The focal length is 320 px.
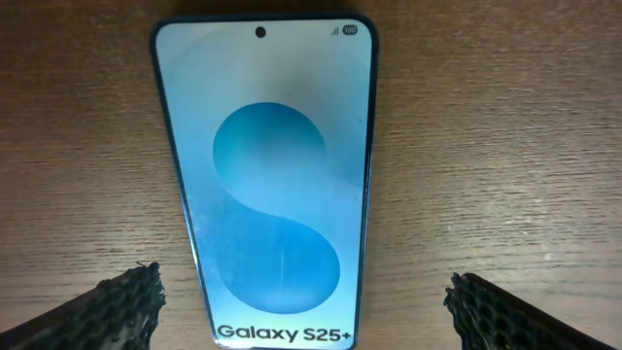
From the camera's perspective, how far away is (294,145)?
0.384ft

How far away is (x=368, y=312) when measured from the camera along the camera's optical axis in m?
0.164

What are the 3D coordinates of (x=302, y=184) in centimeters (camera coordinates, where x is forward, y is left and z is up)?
(12.4, 0.4, -0.3)

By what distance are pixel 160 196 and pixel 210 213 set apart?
0.026 meters

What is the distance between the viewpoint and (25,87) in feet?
0.395

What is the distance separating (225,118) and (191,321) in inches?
4.73

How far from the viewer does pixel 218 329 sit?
16.2cm

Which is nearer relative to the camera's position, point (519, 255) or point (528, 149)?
point (528, 149)

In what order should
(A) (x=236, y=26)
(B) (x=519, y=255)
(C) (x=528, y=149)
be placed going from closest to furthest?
(A) (x=236, y=26), (C) (x=528, y=149), (B) (x=519, y=255)

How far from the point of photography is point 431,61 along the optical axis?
0.367 ft

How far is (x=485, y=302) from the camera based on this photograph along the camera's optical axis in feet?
0.272

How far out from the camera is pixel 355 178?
12.2cm

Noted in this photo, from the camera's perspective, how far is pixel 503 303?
75mm

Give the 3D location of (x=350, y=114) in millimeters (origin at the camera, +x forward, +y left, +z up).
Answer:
(111, -14, 22)

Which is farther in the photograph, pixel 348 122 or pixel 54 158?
pixel 54 158

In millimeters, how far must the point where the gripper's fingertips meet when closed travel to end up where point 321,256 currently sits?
44

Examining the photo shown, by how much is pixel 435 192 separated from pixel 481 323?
59 mm

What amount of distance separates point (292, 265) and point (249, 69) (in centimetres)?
8.5

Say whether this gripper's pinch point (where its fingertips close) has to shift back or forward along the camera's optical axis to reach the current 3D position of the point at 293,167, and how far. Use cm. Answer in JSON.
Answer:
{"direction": "forward", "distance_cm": 2.6}

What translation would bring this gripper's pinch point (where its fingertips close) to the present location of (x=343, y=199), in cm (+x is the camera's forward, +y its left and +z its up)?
(3.1, -1.4, 2.4)

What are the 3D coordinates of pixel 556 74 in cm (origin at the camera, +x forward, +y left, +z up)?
(11.2, -8.8, 3.6)

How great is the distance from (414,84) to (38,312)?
0.225 m

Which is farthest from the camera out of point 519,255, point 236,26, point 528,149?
point 519,255

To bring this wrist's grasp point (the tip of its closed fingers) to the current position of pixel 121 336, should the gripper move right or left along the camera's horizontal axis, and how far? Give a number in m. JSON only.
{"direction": "left", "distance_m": 0.049}

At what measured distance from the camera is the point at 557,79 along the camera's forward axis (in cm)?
11.3

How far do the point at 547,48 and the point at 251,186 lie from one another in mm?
118

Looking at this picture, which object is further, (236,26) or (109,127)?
(109,127)
